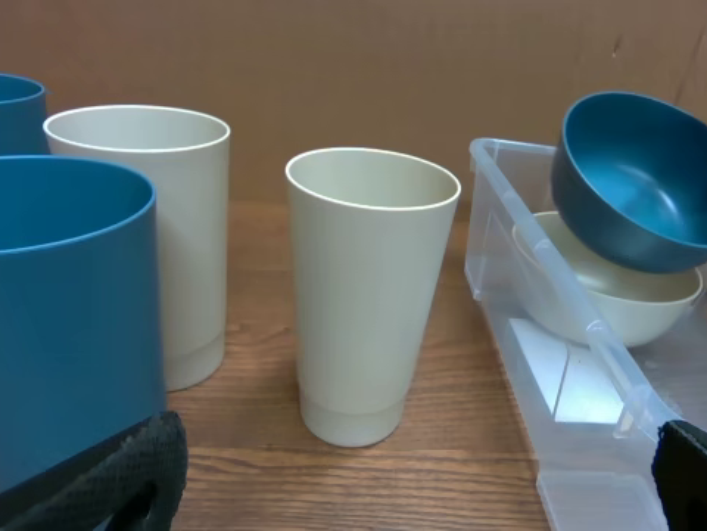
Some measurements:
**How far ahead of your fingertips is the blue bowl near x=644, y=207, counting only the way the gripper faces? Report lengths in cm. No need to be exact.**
about 34 centimeters

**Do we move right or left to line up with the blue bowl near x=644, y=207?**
right

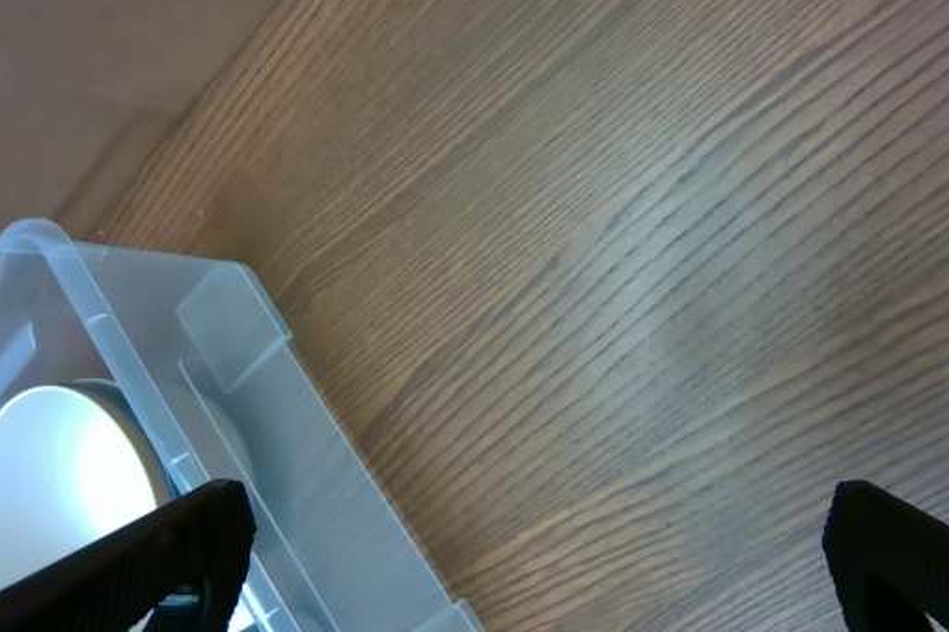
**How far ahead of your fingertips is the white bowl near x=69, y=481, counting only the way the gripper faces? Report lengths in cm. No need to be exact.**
about 23 centimeters

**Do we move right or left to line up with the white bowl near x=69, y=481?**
left

